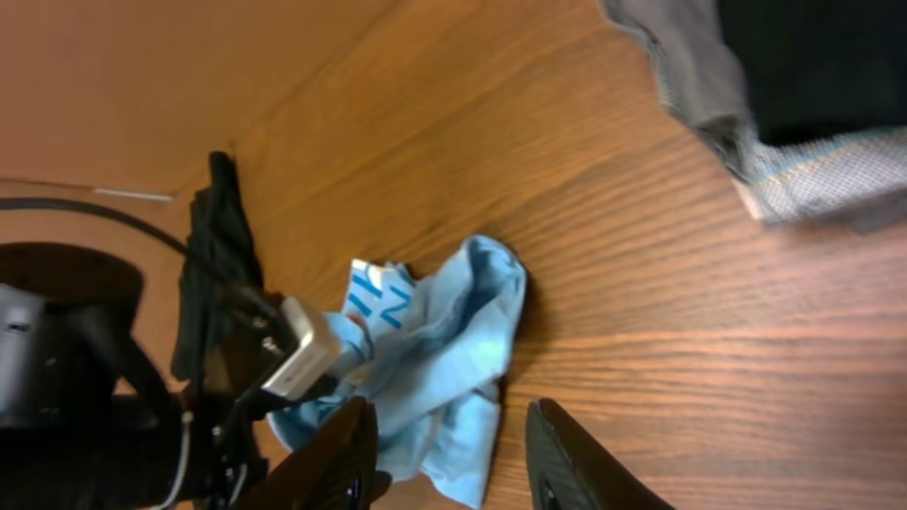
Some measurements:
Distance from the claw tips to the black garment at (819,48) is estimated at 169 mm.
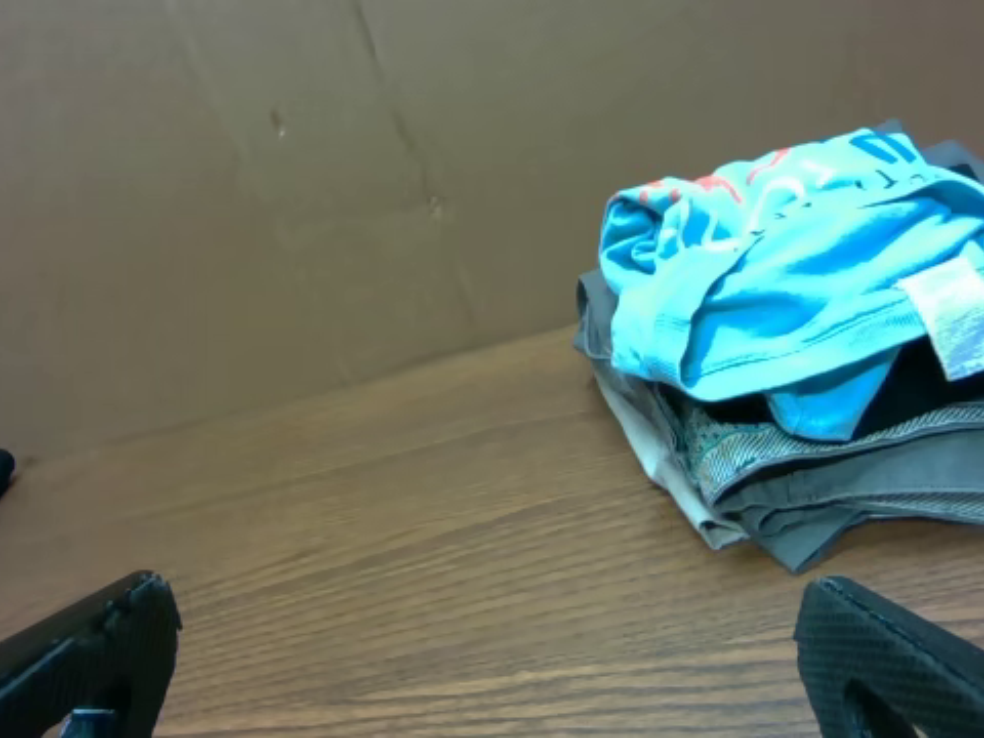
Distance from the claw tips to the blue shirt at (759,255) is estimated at 253 mm.
